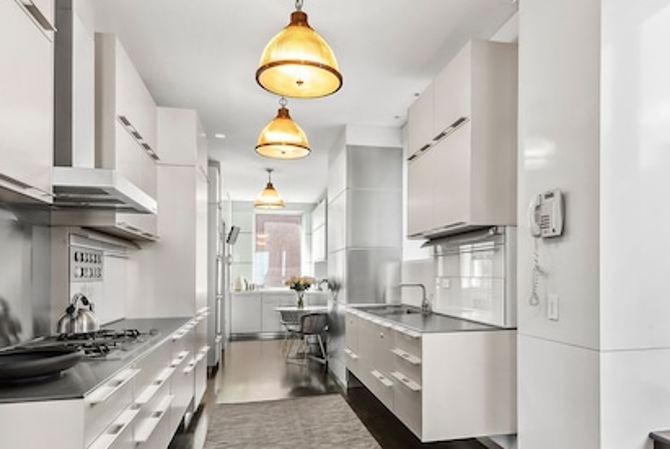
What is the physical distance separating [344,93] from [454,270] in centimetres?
185

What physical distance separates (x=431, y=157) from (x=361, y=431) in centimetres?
213

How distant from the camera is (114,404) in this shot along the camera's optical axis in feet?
6.06

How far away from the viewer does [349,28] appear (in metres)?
3.37

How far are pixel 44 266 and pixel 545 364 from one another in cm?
273

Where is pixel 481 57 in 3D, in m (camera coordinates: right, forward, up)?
(0.92, 3.08, 1.02)

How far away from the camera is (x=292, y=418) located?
390 cm

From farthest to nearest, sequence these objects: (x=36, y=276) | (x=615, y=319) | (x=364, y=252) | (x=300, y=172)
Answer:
(x=300, y=172) → (x=364, y=252) → (x=36, y=276) → (x=615, y=319)

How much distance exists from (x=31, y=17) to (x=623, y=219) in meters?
2.45

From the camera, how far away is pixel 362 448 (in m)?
3.19

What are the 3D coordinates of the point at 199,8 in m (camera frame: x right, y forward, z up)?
(-0.80, 3.16, 1.28)

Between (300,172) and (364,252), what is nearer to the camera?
(364,252)

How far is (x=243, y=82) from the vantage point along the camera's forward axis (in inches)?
169

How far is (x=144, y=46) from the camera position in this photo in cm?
366

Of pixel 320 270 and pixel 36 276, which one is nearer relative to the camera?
pixel 36 276

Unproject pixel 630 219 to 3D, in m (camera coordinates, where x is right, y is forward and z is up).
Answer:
(1.24, 1.97, 0.02)

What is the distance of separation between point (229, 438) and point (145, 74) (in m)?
2.91

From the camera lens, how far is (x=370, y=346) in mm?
4028

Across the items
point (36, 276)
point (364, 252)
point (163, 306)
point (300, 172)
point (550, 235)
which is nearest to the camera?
point (550, 235)

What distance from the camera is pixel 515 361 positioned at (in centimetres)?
285

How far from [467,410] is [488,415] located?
0.47 ft

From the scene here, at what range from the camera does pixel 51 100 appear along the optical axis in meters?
2.16

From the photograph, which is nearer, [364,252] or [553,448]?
[553,448]
